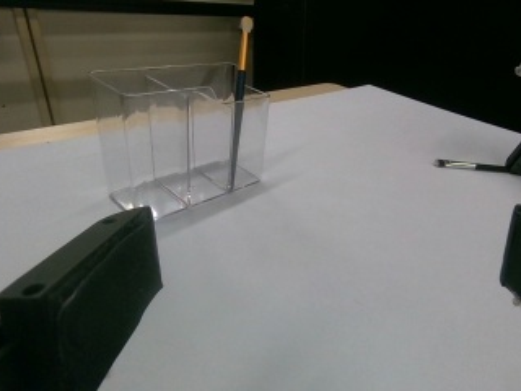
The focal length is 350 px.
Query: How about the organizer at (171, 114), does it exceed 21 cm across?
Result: No.
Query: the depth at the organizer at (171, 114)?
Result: 24.7 cm or so.
